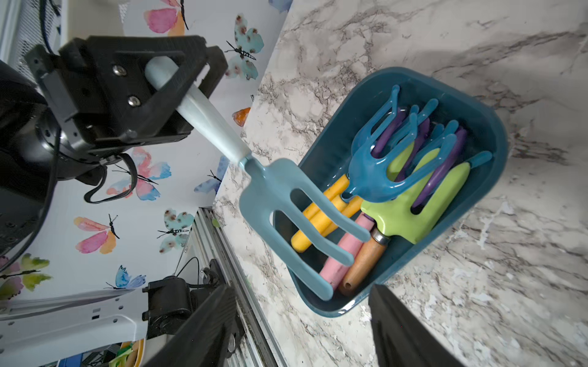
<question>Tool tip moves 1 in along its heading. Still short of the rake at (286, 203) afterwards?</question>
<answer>yes</answer>
